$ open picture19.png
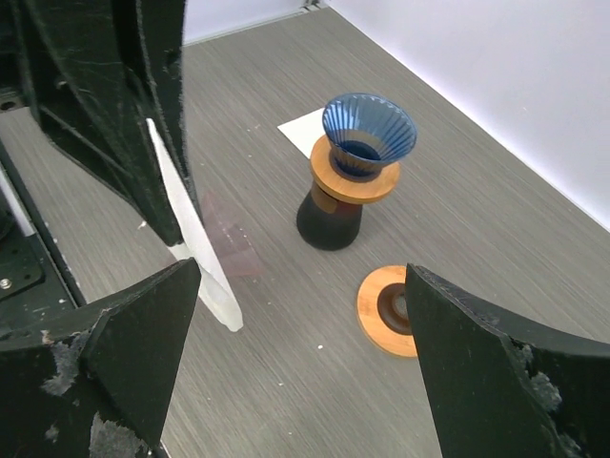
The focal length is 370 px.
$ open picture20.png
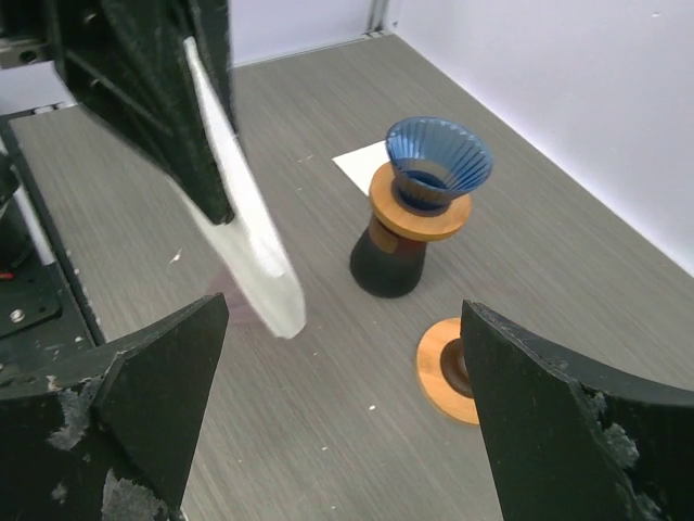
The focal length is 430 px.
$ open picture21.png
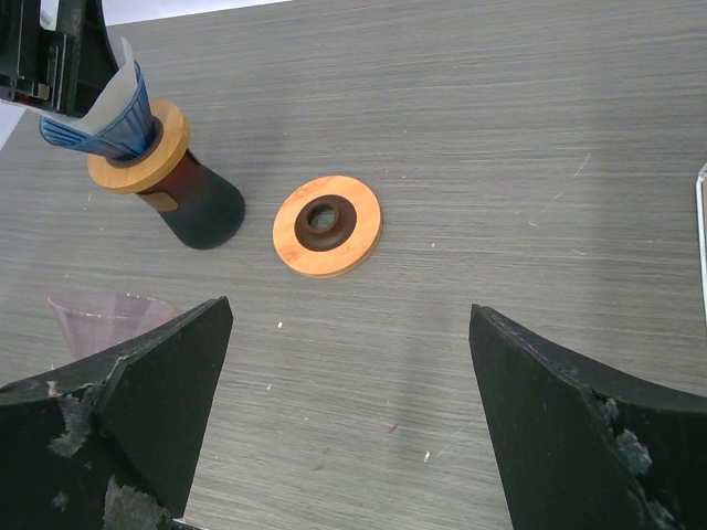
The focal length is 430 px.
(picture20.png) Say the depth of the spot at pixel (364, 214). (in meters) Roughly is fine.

Its depth is about 0.58 m.

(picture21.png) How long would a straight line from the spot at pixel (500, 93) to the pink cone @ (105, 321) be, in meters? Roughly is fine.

Around 0.52 m, point to point.

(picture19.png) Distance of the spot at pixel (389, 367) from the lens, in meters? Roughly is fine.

Somewhere near 0.44 m.

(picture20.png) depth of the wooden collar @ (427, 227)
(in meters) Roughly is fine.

0.39 m, roughly.

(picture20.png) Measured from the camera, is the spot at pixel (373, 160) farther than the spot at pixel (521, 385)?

yes

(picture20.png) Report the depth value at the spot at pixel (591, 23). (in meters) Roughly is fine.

Looks like 0.60 m.

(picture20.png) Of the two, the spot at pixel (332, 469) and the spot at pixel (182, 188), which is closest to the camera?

The spot at pixel (182, 188).

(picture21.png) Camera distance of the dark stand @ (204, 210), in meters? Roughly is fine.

0.46 m from the camera.

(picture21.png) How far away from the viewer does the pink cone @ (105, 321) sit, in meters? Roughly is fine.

0.49 m or so.

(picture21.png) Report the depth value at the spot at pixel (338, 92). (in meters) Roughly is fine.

Looks like 0.55 m.

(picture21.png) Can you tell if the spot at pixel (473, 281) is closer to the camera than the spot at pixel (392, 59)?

yes

